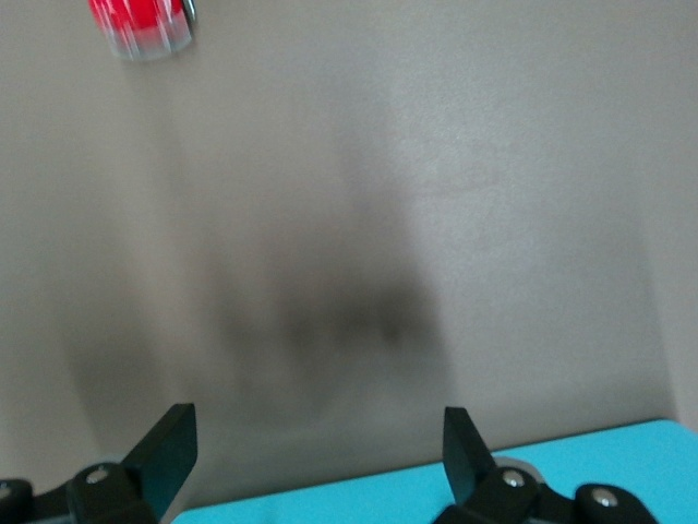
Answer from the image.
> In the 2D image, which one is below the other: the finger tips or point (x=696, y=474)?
point (x=696, y=474)
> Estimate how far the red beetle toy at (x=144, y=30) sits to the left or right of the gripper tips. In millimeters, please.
95 mm to the left
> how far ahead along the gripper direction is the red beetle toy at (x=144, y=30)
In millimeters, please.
72 mm
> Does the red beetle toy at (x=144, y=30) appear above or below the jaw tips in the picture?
above
